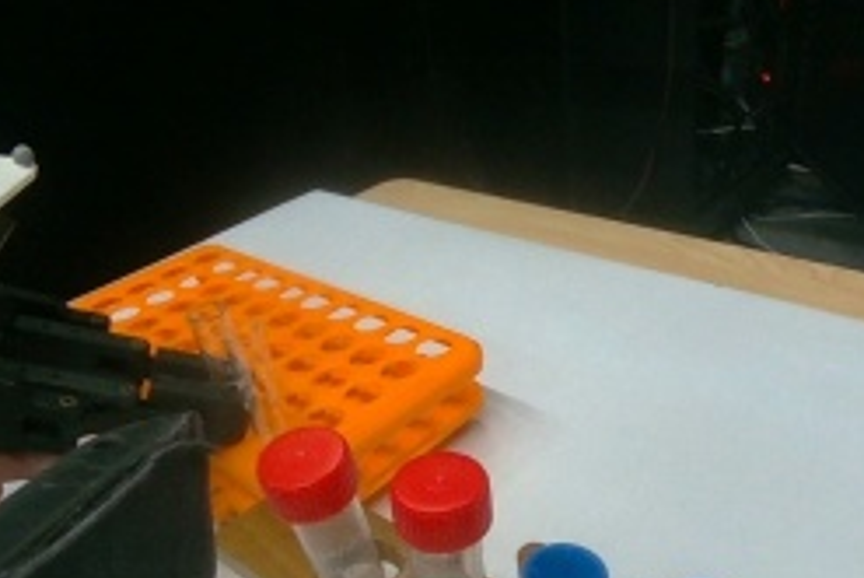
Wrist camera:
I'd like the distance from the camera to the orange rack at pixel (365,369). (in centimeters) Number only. 35.0
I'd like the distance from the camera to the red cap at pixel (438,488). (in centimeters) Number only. 15.4
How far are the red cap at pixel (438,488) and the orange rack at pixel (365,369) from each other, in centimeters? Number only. 20.5
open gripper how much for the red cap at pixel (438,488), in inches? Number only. 0.7
